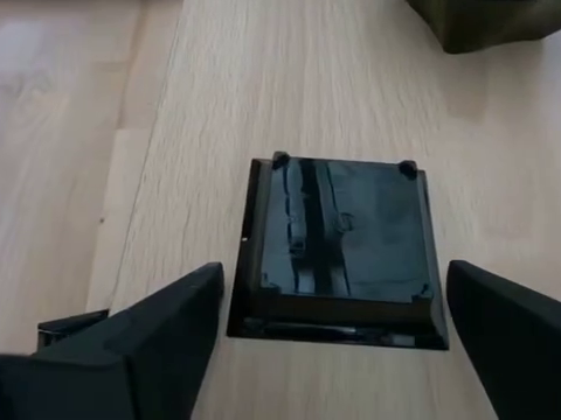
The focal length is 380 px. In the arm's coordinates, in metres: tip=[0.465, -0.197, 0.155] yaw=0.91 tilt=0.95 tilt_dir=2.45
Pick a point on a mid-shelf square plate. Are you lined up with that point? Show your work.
Mid-shelf square plate: at (341, 252)
Spot straight below the gripper: (331, 277)
Gap right in the image ≈ 0.002 m
Gap up in the image ≈ 0.003 m
Image right, in the arm's axes = (cos(yaw), sin(yaw)) = (cos(0.91), sin(0.91)) = (0.614, 0.790)
Image up, in the arm's axes = (-sin(yaw), cos(yaw)) = (-0.790, 0.614)
Move = gap right × image right + gap up × image up = 0.002 × (0.614, 0.790) + 0.003 × (-0.790, 0.614) = (-0.001, 0.003) m
Target = tip + move = (0.465, -0.197) + (-0.001, 0.003) = (0.464, -0.194) m
Distance to move = √((-0.001)² + 0.003²) = 0.003 m
Lined up (within 0.02 m)? 0.003 < 0.02, so yes
